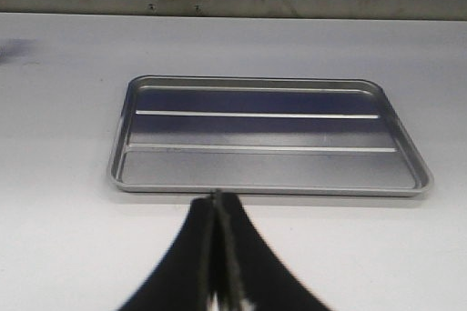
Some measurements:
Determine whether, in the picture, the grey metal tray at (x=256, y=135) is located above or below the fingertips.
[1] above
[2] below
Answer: 1
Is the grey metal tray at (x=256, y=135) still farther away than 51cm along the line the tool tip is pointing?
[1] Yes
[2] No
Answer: 2
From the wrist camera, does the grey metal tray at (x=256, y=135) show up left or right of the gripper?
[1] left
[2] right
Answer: 2
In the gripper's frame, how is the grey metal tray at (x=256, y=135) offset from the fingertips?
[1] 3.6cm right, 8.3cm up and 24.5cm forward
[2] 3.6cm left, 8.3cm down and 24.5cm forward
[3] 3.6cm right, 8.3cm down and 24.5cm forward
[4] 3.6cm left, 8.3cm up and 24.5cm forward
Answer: 3
